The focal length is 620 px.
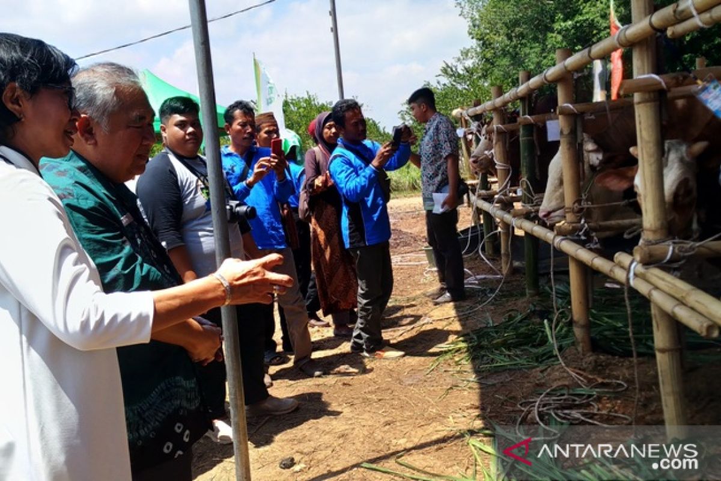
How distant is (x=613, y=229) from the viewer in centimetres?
329

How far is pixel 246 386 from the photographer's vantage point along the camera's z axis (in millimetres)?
3598

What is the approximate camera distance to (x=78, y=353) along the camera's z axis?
133 centimetres

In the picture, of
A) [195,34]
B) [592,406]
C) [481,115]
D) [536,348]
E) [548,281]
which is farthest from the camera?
[481,115]

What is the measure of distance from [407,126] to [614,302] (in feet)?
6.42

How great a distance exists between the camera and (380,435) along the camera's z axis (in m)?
3.28

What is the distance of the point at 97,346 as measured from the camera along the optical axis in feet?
4.21

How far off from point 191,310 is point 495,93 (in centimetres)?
490

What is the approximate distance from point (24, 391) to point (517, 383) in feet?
9.29

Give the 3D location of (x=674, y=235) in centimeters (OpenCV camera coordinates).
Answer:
(126, -2, 249)

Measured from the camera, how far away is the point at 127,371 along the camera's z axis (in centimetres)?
170

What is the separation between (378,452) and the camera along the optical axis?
3.07 meters

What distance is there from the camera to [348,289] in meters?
5.07

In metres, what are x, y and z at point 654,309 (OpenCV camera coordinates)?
(1.14, 0.27, 2.43)

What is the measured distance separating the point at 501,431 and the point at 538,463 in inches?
16.4

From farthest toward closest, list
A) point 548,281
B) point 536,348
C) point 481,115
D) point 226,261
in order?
1. point 481,115
2. point 548,281
3. point 536,348
4. point 226,261

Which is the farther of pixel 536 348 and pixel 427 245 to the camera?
pixel 427 245

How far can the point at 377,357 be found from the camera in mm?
4543

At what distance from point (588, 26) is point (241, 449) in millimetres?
20013

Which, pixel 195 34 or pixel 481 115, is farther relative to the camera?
pixel 481 115

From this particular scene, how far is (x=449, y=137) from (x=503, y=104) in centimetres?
52

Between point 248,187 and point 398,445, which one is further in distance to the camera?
point 248,187

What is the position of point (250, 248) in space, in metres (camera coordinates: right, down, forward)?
(-0.63, 0.04, 3.55)
